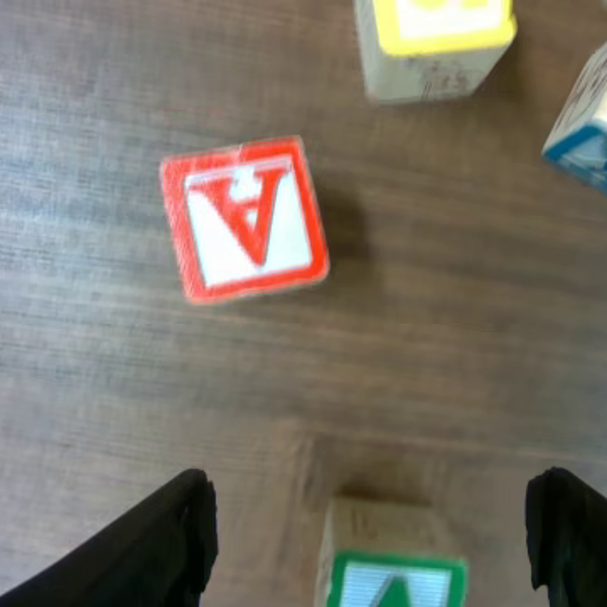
Splitting the image with a vertical line between the red-faced cube at pixel (241, 209) and the green-faced cube at pixel (392, 564), is the red-faced cube at pixel (241, 209) in the left or right part?
Left
In a Ken Burns effect going from the green-faced cube at pixel (392, 564) to the red-faced cube at pixel (241, 209), does the view drift left or right?
Left
